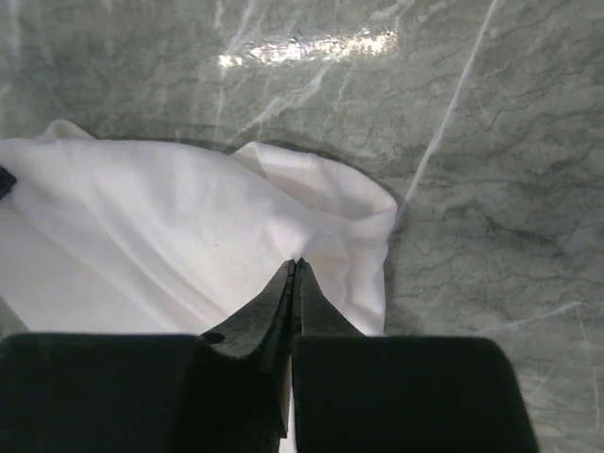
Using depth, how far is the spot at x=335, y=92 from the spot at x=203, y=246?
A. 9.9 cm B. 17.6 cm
A.
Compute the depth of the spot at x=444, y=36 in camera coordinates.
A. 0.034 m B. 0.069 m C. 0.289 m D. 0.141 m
D.
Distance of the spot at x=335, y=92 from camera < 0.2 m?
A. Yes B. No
A.
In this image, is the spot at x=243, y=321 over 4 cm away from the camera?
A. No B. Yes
B.
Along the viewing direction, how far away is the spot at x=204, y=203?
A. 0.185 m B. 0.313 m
A.
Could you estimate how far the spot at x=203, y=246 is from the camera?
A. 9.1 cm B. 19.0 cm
B.
